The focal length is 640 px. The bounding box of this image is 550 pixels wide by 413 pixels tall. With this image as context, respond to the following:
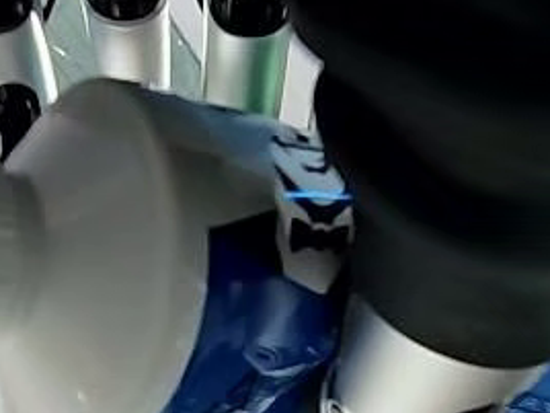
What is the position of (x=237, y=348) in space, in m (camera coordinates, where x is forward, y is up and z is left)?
(0.082, -0.019, 0.005)

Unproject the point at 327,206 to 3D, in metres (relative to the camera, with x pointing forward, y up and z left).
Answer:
(0.088, 0.000, -0.007)

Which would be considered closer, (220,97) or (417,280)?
(417,280)

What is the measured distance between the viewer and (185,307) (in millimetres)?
75

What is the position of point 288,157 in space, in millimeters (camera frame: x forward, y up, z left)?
(90, 7, -2)

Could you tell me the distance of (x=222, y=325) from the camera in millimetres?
79

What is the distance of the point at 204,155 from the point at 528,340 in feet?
0.149

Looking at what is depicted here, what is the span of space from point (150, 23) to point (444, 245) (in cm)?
9.9

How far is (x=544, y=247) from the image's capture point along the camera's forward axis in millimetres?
65

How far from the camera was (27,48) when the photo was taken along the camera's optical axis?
13.2 cm

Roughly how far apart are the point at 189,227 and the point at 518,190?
0.120 ft

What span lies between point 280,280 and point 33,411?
3.6 centimetres

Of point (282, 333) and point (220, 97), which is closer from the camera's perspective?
point (282, 333)

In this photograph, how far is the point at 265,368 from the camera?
8.6 centimetres

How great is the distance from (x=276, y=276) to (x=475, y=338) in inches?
1.01

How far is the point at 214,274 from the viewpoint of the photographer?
78 mm

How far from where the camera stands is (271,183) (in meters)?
0.087

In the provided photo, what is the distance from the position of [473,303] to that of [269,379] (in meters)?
0.030

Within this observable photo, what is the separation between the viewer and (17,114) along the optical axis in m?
0.133

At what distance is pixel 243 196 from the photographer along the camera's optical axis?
0.084m
